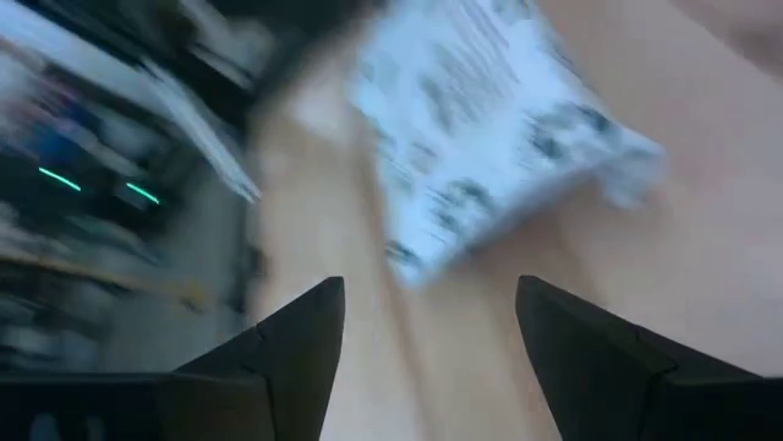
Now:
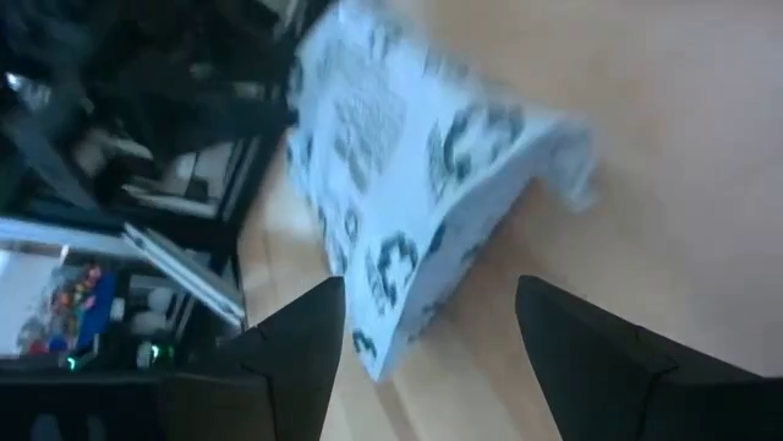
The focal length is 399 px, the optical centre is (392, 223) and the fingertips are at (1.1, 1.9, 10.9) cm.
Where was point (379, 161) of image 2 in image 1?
[474, 116]
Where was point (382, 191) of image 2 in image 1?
[469, 142]
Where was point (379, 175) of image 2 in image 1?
[471, 128]
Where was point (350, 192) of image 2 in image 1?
[432, 130]
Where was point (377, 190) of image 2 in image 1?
[464, 139]
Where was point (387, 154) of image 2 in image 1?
[484, 114]
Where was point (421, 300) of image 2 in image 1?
[468, 240]
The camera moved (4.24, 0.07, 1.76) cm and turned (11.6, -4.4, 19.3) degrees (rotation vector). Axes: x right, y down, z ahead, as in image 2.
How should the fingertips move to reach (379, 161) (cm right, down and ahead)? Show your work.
In image 1: (474, 116)
Lens distortion: small
Corrected for the turn = (474, 116) rotated by (-11.6, 4.4, -19.3) degrees = (476, 171)
Shift in x = 476 − 379 = 97 px
Pixels from centre = 476 − 392 = 84 px
Depth = (focal length × move right − pixels from centre × move ahead) ÷ shift = (399 × 4.24 − 84 × 1.76) ÷ 97 = (1691.76 − 147.84) ÷ 97 = 1543.92 ÷ 97 = 15.9 cm
Right of the camera = (x − centre x) × depth ÷ focal length = (379 − 392) × 15.9 ÷ 399 = -0.5 cm
Down from the camera = (y − centre y) × depth ÷ focal length = (161 − 223) × 15.9 ÷ 399 = -2.5 cm
Offset = (right, down, depth) − fingertips = (-0.5, -2.5, 15.9) − (1.1, 1.9, 10.9) = (-1.6, -4.4, 5.0) cm
Between the fingers? no
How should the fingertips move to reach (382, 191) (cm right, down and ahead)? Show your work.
In image 1: (469, 142)
Lens distortion: small
Corrected for the turn = (469, 142) rotated by (-11.6, 4.4, -19.3) degrees = (481, 196)
Shift in x = 481 − 382 = 99 px
Pixels from centre = 481 − 392 = 89 px
Depth = (focal length × move right − pixels from centre × move ahead) ÷ shift = (399 × 4.24 − 89 × 1.76) ÷ 99 = (1691.76 − 156.64) ÷ 99 = 1535.12 ÷ 99 = 15.5 cm
Right of the camera = (x − centre x) × depth ÷ focal length = (382 − 392) × 15.5 ÷ 399 = -0.4 cm
Down from the camera = (y − centre y) × depth ÷ focal length = (191 − 223) × 15.5 ÷ 399 = -1.2 cm
Offset = (right, down, depth) − fingertips = (-0.4, -1.2, 15.5) − (1.1, 1.9, 10.9) = (-1.5, -3.1, 4.6) cm
Between the fingers? no
